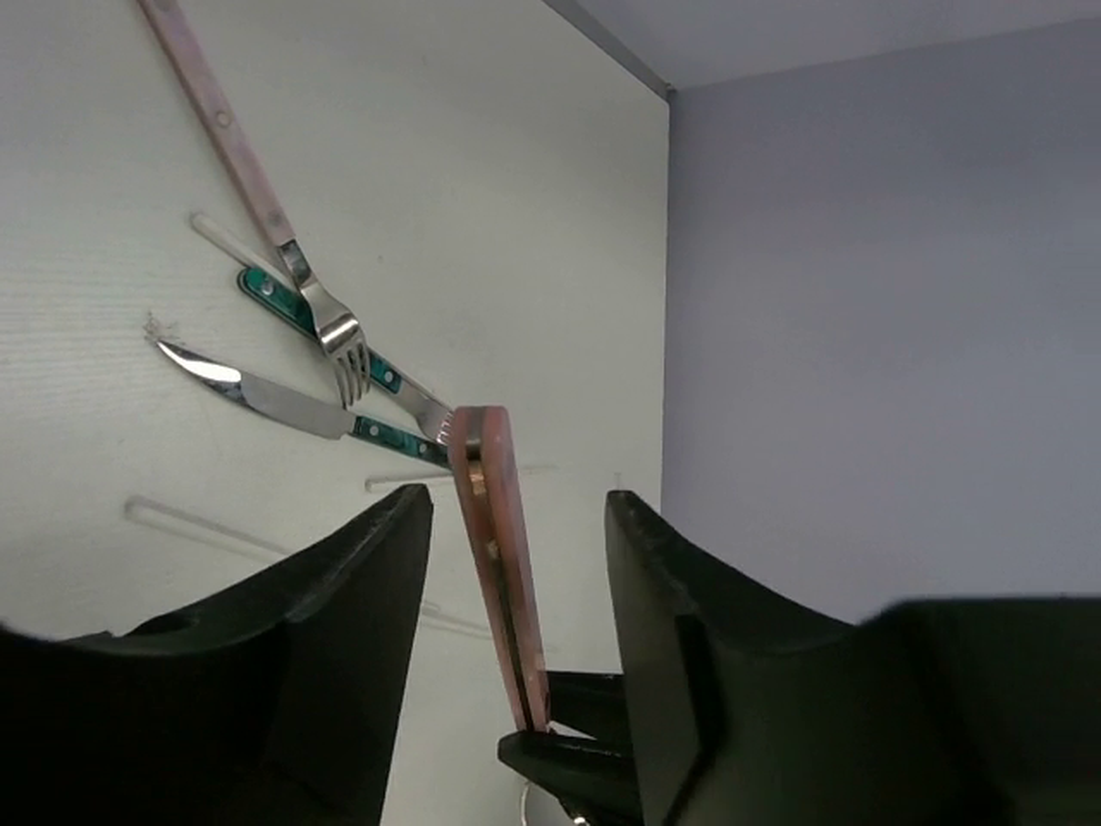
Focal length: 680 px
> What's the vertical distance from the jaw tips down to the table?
around 8.1 inches
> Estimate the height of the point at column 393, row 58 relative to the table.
around 0.0 inches
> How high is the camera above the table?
around 11.1 inches
